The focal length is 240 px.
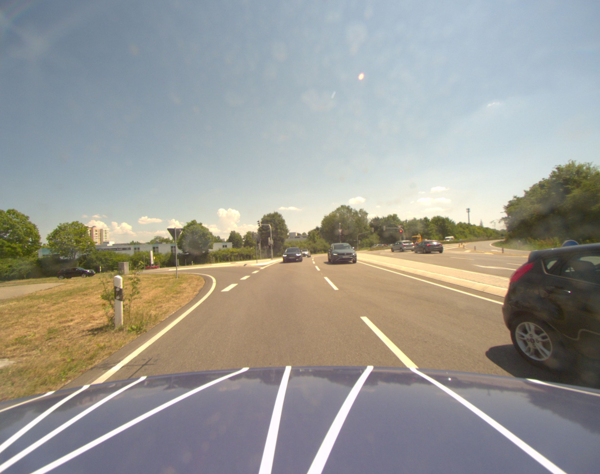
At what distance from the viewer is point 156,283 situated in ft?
40.4

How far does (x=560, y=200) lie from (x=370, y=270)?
3474cm

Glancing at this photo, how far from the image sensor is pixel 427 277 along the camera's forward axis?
10078 mm

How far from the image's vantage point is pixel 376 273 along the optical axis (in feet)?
42.4

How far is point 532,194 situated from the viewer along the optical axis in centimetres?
4109

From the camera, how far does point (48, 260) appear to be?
50.0 m

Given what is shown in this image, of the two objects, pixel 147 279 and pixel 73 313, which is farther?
pixel 147 279

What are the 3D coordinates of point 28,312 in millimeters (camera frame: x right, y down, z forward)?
(-8026, 2223, 6657)

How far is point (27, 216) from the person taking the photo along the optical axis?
40.9 m

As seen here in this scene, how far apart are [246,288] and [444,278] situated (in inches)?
305

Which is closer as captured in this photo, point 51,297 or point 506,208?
point 51,297

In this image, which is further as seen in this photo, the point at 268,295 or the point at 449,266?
the point at 449,266

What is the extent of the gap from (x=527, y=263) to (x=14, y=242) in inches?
2403

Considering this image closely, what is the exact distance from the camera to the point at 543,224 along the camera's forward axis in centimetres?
3703

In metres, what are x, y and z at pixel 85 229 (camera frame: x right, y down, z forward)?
(-49.06, -1.81, 52.82)

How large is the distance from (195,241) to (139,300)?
179ft

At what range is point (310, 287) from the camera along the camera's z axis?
30.1 ft

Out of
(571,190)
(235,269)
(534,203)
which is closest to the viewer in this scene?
(235,269)

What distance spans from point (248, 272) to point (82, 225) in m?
59.9

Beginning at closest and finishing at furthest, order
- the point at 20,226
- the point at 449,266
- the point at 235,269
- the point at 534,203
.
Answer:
the point at 449,266, the point at 235,269, the point at 534,203, the point at 20,226

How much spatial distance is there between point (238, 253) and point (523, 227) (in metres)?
59.4

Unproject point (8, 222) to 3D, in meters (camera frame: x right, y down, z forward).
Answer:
(-52.76, -2.53, 41.13)

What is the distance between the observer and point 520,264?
10.4 feet
